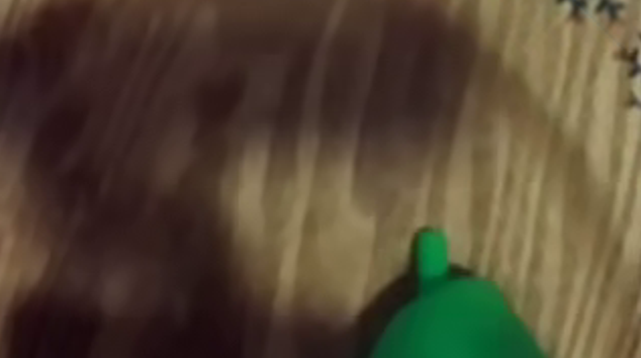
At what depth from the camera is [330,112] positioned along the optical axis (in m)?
0.21

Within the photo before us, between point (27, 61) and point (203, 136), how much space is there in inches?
2.18

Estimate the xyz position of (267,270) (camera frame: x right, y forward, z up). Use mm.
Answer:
(-14, 209, -24)

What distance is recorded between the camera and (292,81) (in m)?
0.21

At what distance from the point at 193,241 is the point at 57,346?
0.05 m

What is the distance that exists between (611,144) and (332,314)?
3.59 inches

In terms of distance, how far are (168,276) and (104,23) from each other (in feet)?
0.24

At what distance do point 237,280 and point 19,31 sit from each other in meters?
0.09

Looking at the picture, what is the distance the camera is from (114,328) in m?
0.21

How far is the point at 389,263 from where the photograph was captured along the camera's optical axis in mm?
210

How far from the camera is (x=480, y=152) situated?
21.1 cm

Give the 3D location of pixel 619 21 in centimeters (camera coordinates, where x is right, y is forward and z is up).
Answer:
(8.5, 20.9, 4.6)

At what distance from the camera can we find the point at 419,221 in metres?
0.21

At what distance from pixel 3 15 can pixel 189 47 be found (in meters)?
0.06

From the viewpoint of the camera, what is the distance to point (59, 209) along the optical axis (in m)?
0.21

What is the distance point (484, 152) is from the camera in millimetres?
211

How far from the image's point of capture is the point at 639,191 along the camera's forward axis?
20.8 centimetres

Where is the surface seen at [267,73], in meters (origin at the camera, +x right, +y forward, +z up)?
(-0.014, 0.211, 0.028)
